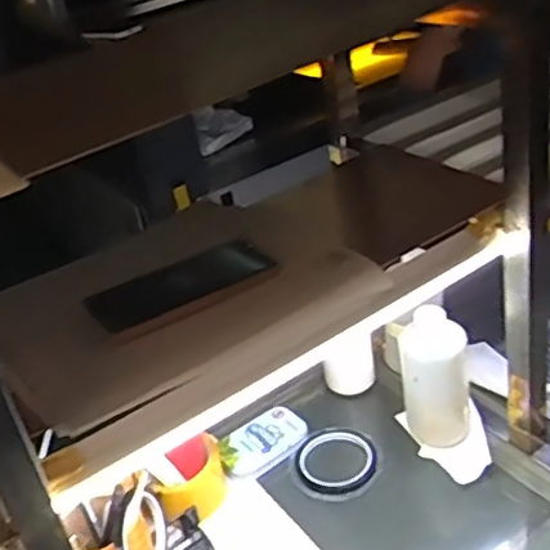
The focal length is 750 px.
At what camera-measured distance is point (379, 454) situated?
903 millimetres

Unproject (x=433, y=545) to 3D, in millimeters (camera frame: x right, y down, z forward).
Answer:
(166, 284, 799)

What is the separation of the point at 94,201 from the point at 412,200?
4.723 feet

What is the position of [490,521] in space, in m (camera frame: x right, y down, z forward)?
(0.233, 0.267, 0.826)

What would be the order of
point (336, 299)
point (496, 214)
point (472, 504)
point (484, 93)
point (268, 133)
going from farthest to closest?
1. point (268, 133)
2. point (484, 93)
3. point (472, 504)
4. point (496, 214)
5. point (336, 299)

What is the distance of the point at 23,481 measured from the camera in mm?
465

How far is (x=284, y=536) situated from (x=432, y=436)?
21.4 centimetres

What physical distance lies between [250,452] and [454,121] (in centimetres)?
49.4

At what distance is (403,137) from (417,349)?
32.0 cm

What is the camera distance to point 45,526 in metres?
0.488

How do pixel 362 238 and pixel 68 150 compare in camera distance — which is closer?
pixel 362 238

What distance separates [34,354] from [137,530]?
0.806ft

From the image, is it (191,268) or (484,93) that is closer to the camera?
(191,268)

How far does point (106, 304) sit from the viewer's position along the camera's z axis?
0.634 meters

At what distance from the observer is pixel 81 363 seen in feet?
1.930

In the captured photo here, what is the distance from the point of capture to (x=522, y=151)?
67.7 centimetres

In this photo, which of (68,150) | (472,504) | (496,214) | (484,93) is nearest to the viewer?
(496,214)

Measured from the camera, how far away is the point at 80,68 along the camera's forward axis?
7.967ft

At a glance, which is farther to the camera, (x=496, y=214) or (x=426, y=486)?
(x=426, y=486)

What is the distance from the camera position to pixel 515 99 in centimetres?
68.5

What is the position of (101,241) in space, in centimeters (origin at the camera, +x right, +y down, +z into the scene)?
(-51.9, -10.1, 220.5)

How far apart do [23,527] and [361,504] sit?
0.462 m

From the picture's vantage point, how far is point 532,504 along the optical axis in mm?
825
